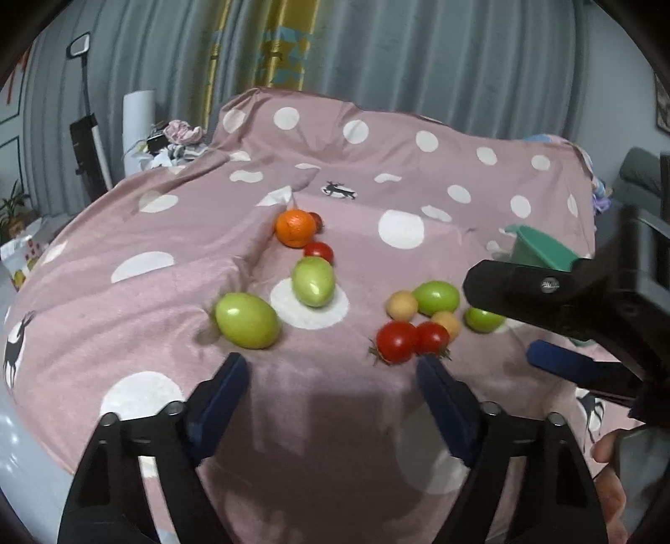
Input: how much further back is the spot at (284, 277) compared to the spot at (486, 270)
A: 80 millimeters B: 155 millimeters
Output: B: 155 millimeters
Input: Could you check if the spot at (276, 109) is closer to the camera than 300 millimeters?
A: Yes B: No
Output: B: No
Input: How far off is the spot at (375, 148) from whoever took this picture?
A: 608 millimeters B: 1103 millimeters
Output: A: 608 millimeters
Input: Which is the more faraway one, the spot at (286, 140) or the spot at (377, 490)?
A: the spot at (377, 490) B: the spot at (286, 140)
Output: B: the spot at (286, 140)
